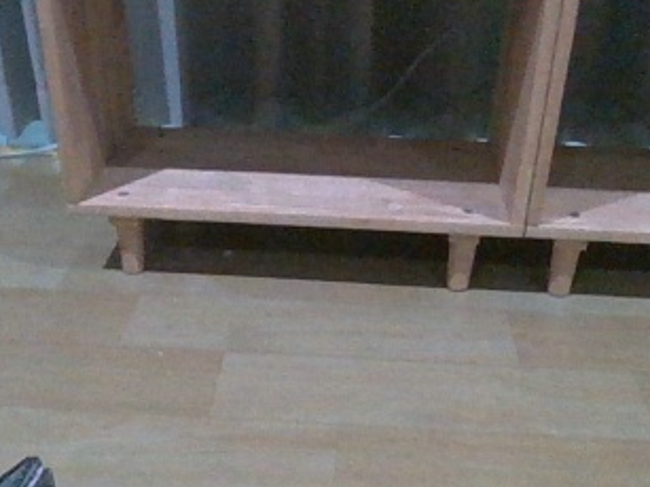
Q1. Taking 37 centimetres as the threshold, is the spot at x=81, y=441 beyond it from the camera? (yes/no)
A1. Yes.

Q2. Along the viewing direction, how far away is the spot at x=111, y=206 (centimeters)?
A2. 111.8 centimetres.

Q3. Can you tell if the spot at x=475, y=303 is more than 90 centimetres away from the camera? (yes/no)
A3. Yes.

Q4. How much distance separates the camera from the spot at x=409, y=189 (centimeters)?
A4. 118.0 centimetres.

Q5. From the camera's point of view, is the spot at x=70, y=361 or the spot at x=217, y=464 farther away?
A5. The spot at x=70, y=361.

